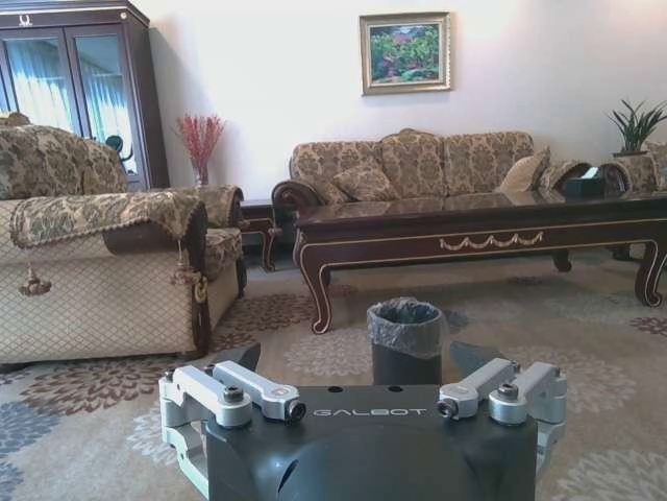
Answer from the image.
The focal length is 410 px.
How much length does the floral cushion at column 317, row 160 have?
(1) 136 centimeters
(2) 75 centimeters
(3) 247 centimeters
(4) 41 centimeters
(2) 75 centimeters
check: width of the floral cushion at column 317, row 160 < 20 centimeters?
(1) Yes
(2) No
(2) No
